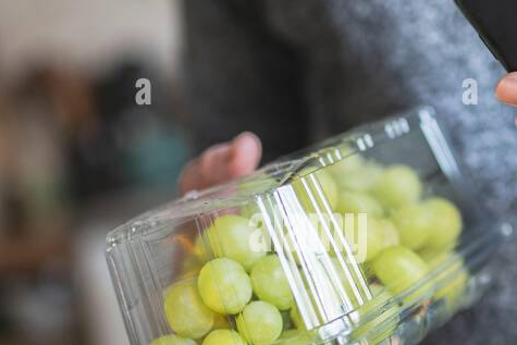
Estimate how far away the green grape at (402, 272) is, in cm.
53.2
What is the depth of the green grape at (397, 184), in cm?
56.7
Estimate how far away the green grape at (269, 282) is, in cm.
48.5
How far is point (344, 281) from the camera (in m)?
0.504
